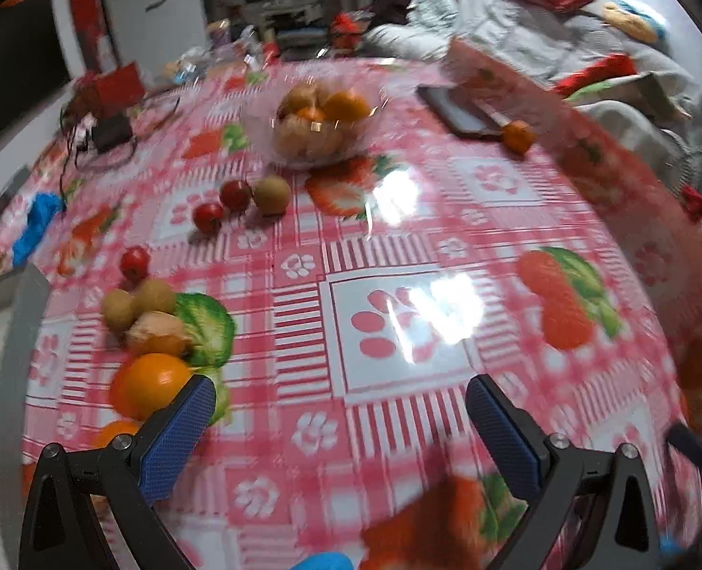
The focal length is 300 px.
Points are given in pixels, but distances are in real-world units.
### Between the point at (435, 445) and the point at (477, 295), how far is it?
0.09 m

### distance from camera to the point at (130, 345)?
0.11 m

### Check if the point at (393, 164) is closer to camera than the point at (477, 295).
no

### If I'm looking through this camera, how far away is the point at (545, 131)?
0.27 m

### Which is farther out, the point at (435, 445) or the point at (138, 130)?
the point at (138, 130)

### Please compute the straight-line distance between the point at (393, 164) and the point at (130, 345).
0.23 m

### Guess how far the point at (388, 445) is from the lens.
0.11 m

